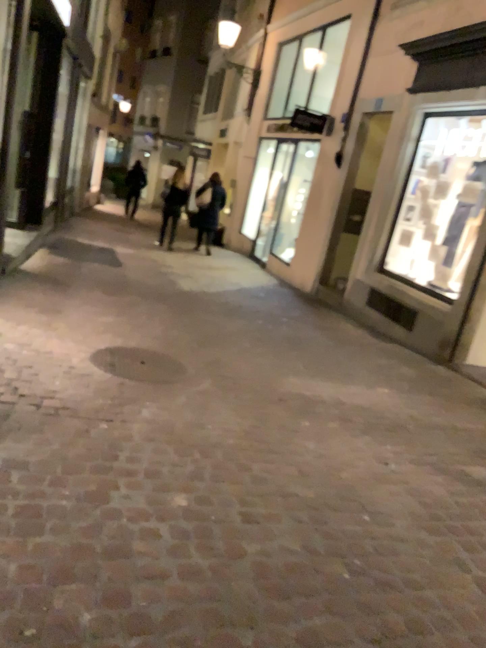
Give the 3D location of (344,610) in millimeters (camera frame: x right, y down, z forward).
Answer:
(333, 955, 1769)

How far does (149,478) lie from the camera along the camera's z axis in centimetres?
228

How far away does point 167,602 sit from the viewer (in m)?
1.64

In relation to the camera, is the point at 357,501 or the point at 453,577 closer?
the point at 453,577

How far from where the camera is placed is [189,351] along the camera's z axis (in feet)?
13.6

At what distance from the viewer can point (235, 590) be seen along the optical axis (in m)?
1.75

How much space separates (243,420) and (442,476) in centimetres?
112

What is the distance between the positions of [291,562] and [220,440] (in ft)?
3.02

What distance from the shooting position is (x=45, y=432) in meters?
2.46

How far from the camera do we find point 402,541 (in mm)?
2213

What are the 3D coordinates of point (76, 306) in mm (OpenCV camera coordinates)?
(-1419, -91, 4633)

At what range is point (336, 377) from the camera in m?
4.32

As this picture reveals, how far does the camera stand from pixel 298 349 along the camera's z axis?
4914mm

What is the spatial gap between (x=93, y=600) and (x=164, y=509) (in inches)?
20.8

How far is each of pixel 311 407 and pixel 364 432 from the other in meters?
0.40

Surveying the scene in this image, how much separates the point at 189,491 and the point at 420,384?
2835mm

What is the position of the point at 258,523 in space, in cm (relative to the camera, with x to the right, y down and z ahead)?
(6, 81, 213)

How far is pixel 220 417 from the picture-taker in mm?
3076

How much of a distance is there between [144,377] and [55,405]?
2.46ft
